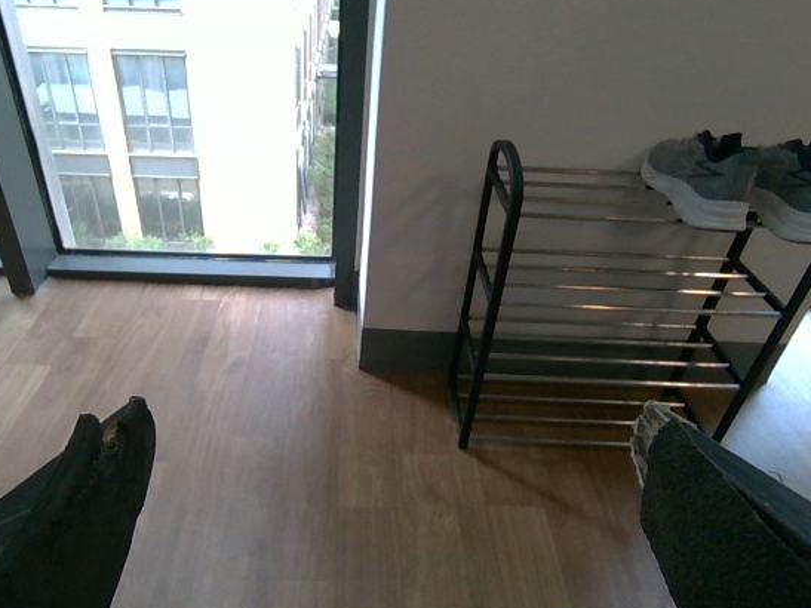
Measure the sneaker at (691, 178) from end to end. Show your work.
Physical span: about 14.2 cm
Opposite edges: (640, 174), (753, 184)
Apparent span = sqrt((753 - 640)^2 + (184 - 174)^2) = 113 px
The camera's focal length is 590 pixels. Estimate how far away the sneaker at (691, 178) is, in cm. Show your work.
Depth = focal length * physical span / apparent span = 590 * 14.2 / 113 = 74.1 cm
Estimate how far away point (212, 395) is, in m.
1.11
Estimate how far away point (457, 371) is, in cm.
108.6
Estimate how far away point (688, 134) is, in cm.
82.7
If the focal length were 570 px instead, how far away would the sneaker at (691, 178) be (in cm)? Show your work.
Depth = focal length * physical span / apparent span = 570 * 14.2 / 113 = 71.6 cm
